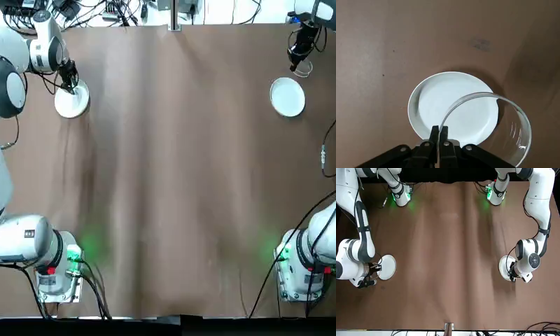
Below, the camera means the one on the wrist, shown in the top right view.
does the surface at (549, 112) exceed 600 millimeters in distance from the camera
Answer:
No
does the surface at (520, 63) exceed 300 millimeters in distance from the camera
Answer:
No
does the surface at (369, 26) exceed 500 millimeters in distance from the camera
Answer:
No
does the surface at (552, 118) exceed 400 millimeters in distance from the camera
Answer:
No
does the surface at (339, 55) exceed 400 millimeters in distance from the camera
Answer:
No
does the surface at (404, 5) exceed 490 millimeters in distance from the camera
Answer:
No
